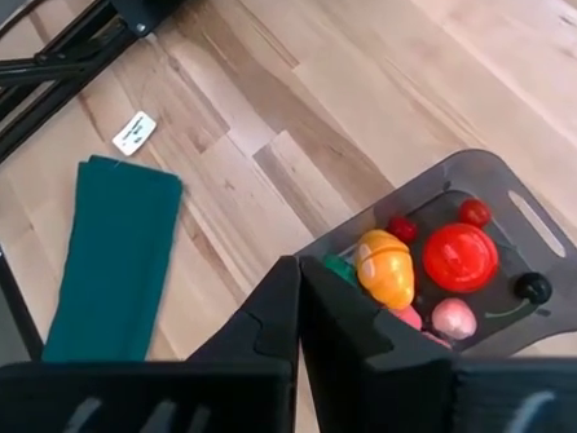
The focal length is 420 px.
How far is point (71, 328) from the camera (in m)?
0.448
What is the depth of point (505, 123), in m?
0.373
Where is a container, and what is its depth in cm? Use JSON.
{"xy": [564, 259], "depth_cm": 33.4}
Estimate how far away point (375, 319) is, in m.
0.070
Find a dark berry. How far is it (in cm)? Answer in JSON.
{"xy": [536, 288], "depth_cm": 32.4}
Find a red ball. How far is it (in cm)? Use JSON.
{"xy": [458, 255], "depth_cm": 32.1}
